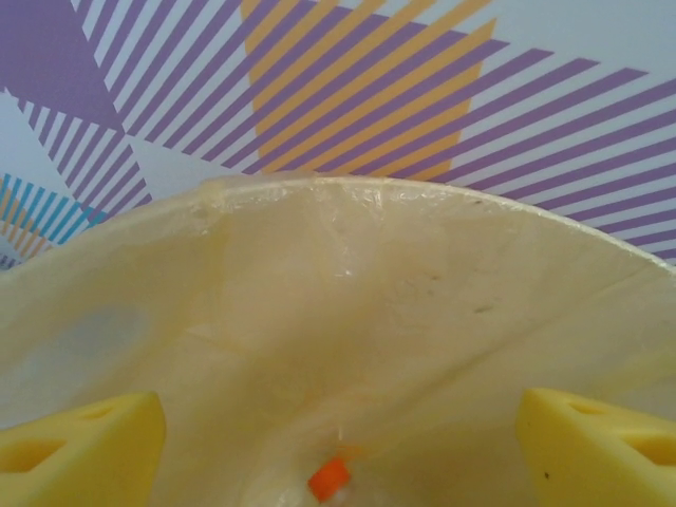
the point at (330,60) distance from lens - 15 centimeters
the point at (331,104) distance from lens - 16 centimeters
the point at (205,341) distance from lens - 17 centimeters
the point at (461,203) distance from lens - 14 centimeters
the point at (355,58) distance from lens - 14 centimeters
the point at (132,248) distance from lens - 12 centimeters
